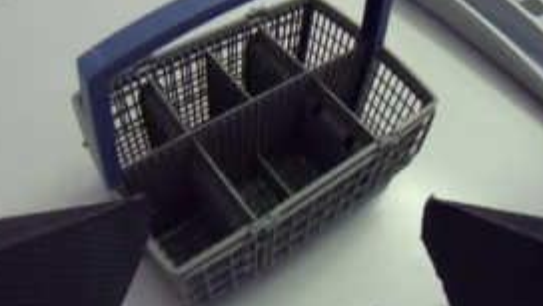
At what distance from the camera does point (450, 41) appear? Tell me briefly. Point (450, 41) has a depth from the camera of 52.8 cm.
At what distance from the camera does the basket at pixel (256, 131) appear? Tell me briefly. The basket at pixel (256, 131) has a depth from the camera of 32.5 cm.
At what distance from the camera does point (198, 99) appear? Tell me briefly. Point (198, 99) has a depth from the camera of 36.6 cm.
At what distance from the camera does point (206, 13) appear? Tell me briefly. Point (206, 13) has a depth from the camera of 20.3 cm.
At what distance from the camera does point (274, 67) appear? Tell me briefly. Point (274, 67) has a depth from the camera of 35.7 cm.
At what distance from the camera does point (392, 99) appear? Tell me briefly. Point (392, 99) has a depth from the camera of 36.4 cm.
